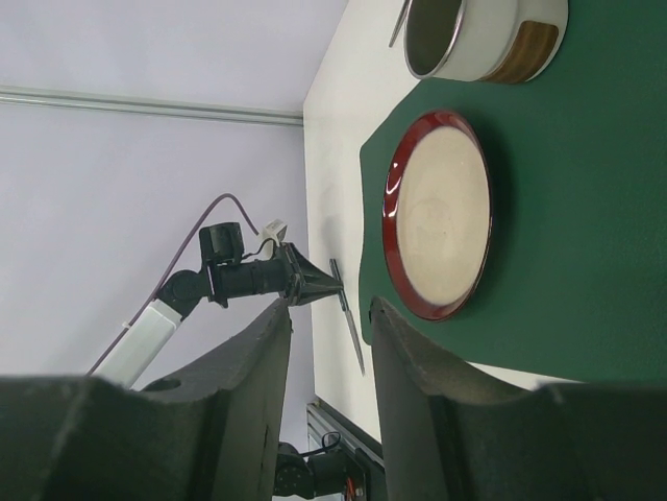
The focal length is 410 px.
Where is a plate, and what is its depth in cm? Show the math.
Pixel: (436, 208)
Endpoints: (437, 111), (437, 320)
Span in pixels = 320 − 111 = 209 px
Real span ≈ 19.2 cm
Distance = focal length × real span ÷ span in pixels = 410 × 19.2 ÷ 209 = 37.7 cm
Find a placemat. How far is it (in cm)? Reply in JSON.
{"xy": [568, 303], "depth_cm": 26.2}
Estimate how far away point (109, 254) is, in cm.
91.7
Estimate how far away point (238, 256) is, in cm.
66.3
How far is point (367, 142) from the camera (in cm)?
59.8
